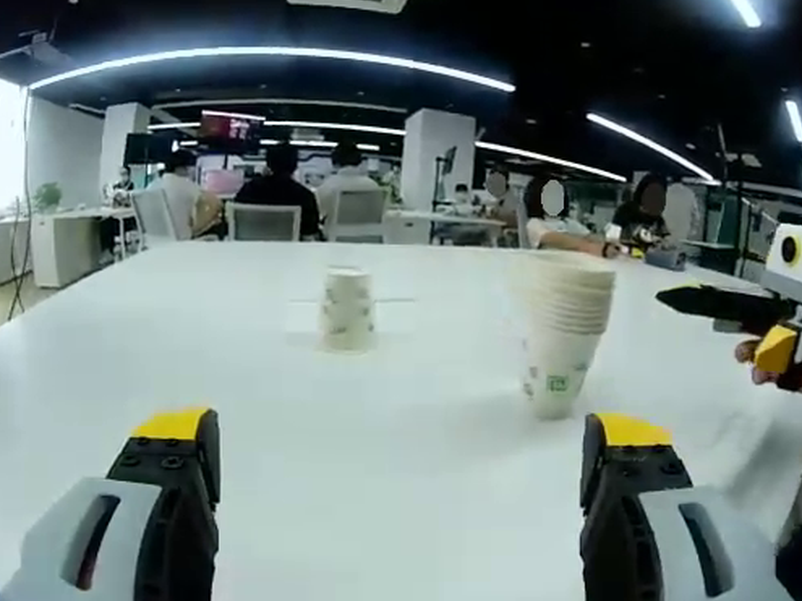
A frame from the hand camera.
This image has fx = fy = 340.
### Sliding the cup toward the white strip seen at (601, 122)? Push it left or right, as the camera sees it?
right

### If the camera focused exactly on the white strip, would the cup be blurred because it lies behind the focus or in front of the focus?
in front of the focus

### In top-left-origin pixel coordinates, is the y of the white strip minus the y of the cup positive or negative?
negative

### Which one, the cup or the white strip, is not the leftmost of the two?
the white strip

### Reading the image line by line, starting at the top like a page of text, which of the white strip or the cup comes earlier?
the white strip

